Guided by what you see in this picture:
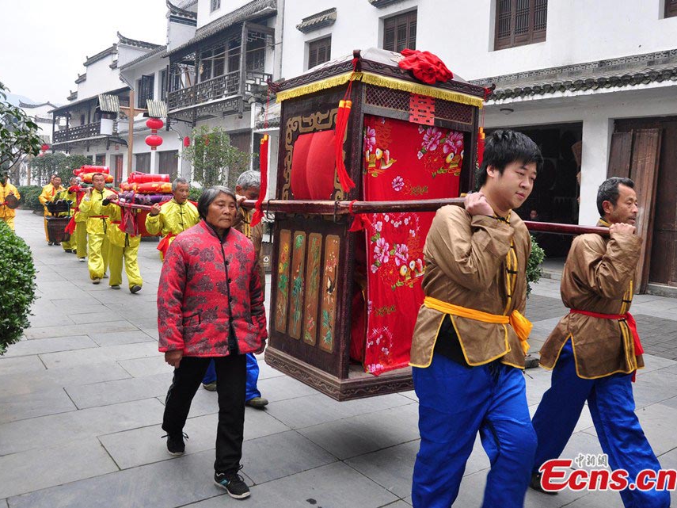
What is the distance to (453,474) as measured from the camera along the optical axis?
92.7 inches

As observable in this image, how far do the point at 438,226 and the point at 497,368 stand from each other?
61 centimetres

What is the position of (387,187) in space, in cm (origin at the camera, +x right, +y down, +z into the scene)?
(29, -39, 359)

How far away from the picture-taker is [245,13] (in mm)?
19268

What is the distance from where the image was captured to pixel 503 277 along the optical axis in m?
2.46

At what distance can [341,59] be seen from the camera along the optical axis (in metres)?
3.43

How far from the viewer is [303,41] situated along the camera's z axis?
1671 centimetres

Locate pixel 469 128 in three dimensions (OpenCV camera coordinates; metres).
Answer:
(0.80, -0.77, 3.76)

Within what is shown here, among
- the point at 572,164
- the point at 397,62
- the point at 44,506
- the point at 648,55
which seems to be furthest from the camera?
the point at 572,164

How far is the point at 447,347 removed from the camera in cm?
240

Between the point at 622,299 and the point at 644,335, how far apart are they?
467 cm

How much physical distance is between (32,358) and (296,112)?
334cm

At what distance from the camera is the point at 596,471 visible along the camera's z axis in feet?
10.2

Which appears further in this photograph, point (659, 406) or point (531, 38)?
point (531, 38)

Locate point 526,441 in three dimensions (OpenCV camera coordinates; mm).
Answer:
(698, 698, 2281)

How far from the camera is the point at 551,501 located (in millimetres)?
3116

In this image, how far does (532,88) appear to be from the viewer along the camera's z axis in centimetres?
1005

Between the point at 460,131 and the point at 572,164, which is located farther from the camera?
the point at 572,164

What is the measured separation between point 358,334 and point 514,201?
1485 mm

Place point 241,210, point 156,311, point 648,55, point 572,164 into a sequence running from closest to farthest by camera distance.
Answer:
point 241,210
point 156,311
point 648,55
point 572,164

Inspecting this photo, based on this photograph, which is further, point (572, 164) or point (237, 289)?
point (572, 164)

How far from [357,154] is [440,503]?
1801 millimetres

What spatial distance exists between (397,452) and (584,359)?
1276 mm
